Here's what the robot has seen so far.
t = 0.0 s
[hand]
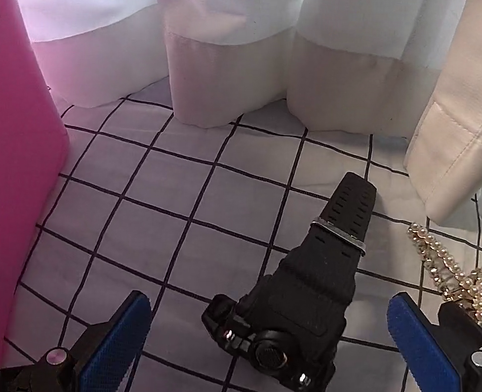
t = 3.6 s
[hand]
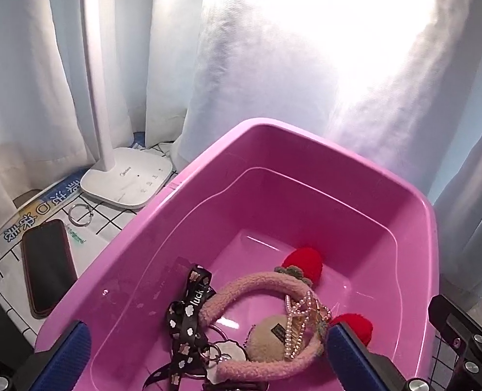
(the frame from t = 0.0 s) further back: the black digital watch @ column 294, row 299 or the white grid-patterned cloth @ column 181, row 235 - the white grid-patterned cloth
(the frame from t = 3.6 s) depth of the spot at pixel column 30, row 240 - 38.5 cm
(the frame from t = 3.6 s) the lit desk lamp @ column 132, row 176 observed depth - 50.2 cm
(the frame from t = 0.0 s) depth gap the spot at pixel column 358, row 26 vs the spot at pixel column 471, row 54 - 4.1 cm
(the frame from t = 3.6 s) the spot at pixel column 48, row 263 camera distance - 36.6 cm
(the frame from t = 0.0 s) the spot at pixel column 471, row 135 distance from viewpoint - 12.6 cm
